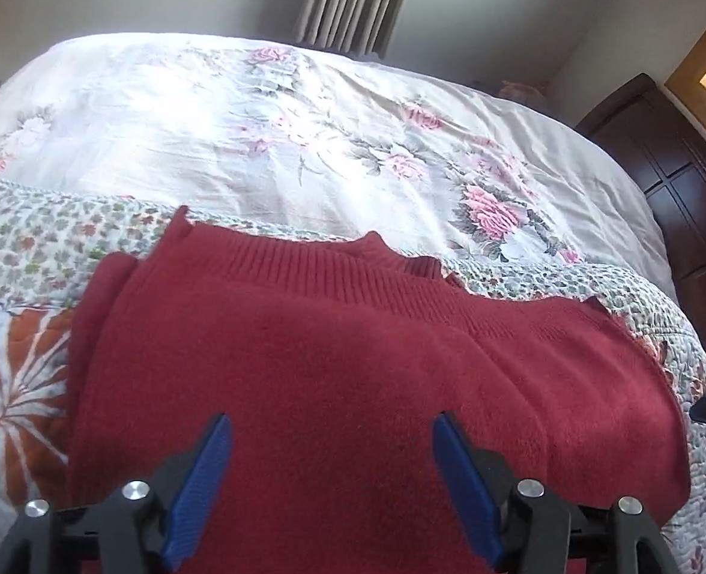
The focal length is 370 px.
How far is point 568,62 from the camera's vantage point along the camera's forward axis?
55.14 inches

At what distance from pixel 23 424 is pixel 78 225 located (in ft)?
0.646

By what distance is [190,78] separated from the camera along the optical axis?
68.5 cm

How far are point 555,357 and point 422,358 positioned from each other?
0.505 ft

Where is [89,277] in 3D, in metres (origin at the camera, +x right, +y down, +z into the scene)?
(-0.202, -0.012, 0.232)

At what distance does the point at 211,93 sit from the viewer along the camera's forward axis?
0.678 metres

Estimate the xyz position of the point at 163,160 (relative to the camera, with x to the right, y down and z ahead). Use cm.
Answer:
(-32.1, -22.5, 54.9)

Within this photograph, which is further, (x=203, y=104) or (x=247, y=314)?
(x=203, y=104)

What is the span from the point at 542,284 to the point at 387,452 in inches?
14.23

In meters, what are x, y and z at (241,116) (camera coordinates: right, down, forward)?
(-0.213, -0.340, 0.648)

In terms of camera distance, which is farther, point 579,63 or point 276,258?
point 579,63

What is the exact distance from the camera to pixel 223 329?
0.612 ft

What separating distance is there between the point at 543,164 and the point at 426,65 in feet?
3.109

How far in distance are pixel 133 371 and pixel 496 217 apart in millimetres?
665

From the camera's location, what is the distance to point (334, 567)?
0.139 meters

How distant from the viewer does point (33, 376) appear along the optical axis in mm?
136

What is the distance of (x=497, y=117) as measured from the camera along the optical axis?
91.5cm

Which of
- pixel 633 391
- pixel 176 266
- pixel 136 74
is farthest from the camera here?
pixel 136 74

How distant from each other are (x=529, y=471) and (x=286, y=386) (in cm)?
14.7

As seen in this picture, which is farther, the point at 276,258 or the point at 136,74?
the point at 136,74

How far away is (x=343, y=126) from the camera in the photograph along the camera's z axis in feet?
2.365

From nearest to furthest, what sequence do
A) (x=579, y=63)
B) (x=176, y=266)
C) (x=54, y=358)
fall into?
(x=54, y=358) < (x=176, y=266) < (x=579, y=63)

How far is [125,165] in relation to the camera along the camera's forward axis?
0.518 meters
